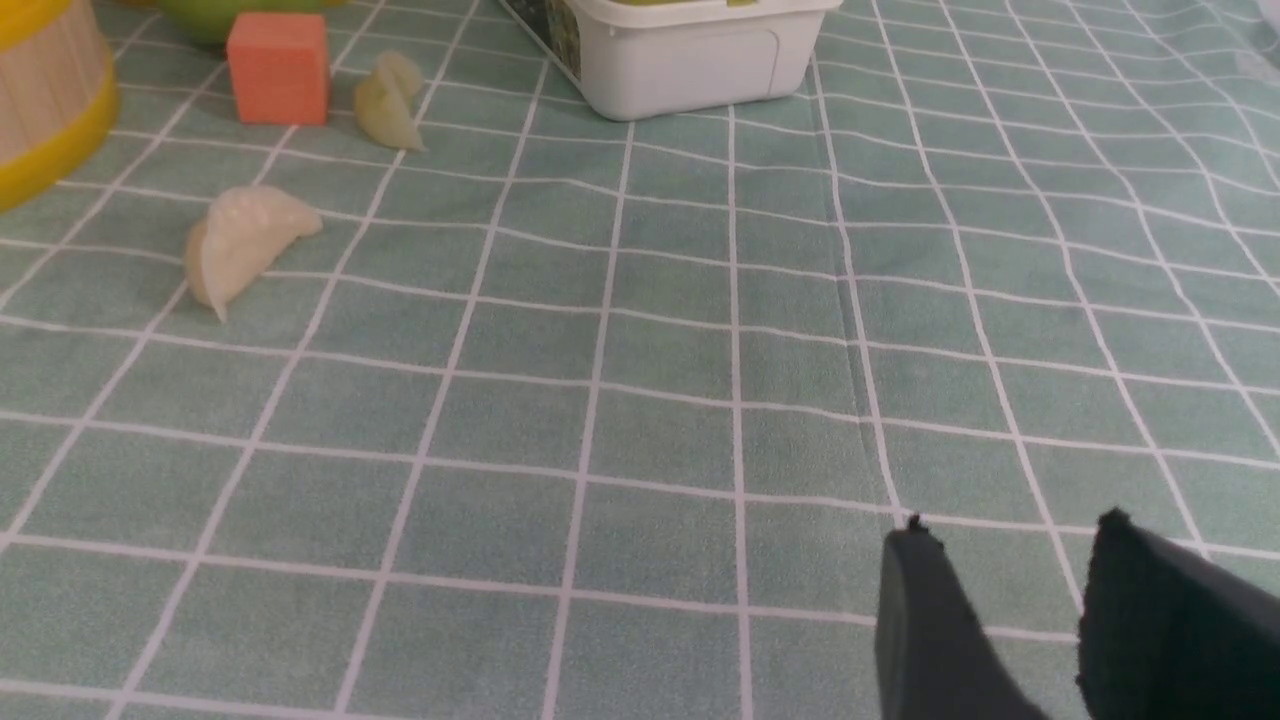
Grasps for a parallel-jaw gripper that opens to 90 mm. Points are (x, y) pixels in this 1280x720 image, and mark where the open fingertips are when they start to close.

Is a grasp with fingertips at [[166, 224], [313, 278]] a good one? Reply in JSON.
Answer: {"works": true}

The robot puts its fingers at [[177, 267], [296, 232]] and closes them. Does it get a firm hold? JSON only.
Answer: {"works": false, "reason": "finger_hits_object"}

